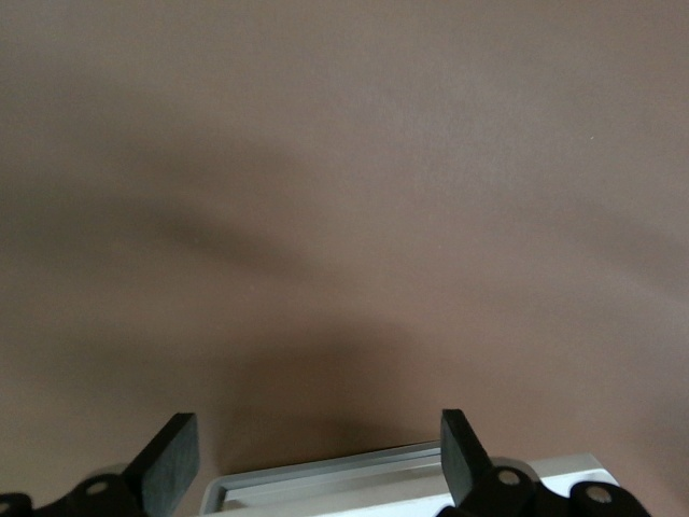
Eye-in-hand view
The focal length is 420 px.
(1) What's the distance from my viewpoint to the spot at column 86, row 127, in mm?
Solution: 329
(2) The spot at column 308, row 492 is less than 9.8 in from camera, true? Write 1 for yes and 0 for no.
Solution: 0
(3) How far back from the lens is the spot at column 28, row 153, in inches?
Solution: 13.0
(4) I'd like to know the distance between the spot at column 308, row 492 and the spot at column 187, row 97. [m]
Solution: 0.391
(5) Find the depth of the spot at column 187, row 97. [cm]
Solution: 32.9
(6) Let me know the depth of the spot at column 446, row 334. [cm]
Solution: 41.8
